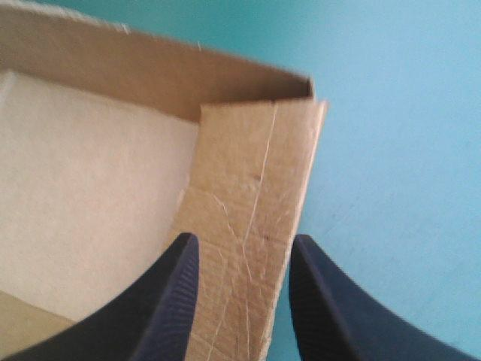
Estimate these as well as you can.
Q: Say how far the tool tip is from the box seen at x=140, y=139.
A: The box is 20.4 cm away.
